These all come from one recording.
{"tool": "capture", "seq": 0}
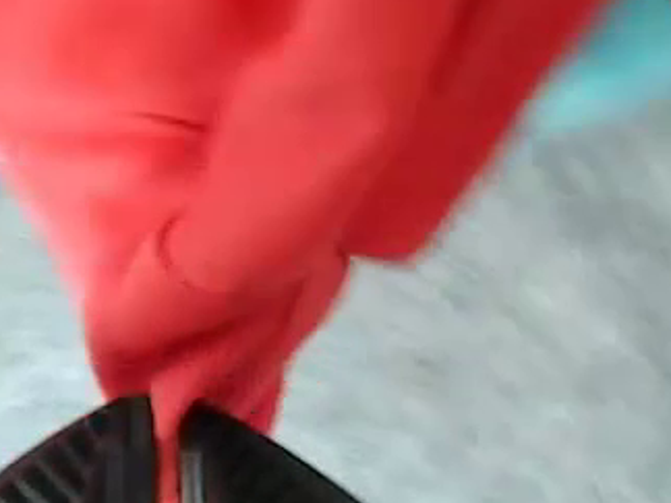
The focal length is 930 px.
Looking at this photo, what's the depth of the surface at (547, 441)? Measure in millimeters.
218 mm.
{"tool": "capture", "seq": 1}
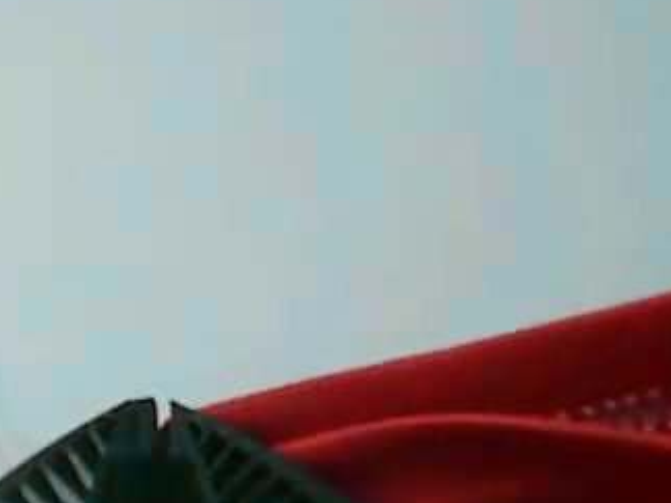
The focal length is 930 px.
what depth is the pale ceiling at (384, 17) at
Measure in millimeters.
534 mm.
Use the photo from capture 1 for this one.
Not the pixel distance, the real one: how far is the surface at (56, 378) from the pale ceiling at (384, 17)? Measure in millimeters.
300 mm.
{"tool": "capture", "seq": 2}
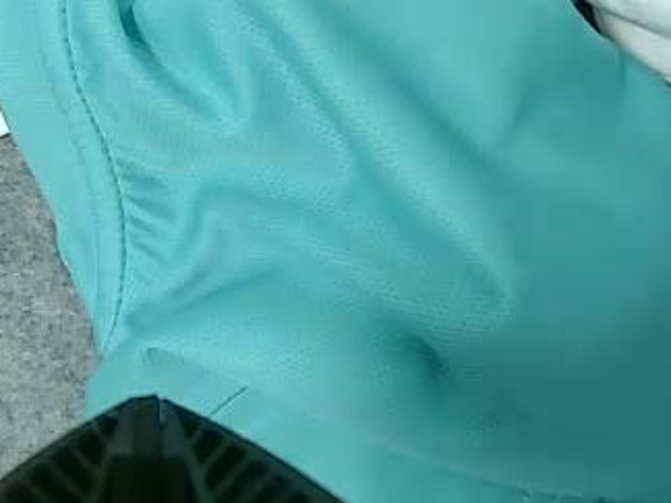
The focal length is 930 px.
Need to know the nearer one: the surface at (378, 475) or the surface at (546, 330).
The surface at (546, 330).
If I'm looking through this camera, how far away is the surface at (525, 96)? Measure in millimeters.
192 mm.
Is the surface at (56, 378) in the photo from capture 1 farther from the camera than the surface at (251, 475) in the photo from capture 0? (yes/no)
Yes.
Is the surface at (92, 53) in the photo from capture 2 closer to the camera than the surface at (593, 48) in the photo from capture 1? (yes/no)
Yes.
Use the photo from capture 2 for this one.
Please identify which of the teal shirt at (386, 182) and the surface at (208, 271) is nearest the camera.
The teal shirt at (386, 182).
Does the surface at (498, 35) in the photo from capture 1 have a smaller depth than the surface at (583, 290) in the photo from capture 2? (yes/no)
No.
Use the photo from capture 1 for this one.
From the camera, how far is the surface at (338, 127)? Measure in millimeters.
540 mm.
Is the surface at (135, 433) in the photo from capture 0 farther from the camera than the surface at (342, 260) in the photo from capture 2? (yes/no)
No.
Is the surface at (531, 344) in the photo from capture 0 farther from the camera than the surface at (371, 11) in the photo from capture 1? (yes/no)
No.
